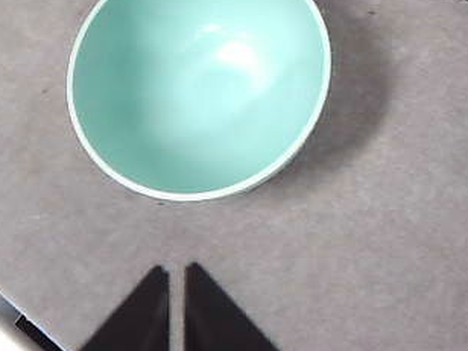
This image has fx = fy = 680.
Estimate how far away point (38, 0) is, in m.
0.406
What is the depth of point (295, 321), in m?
0.314
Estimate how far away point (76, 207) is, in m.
0.361
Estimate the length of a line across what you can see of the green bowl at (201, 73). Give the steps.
Physical span: about 11.9 cm
Edge pixels: (67, 75), (330, 75)
Span in pixels = 330 - 67 = 263 px
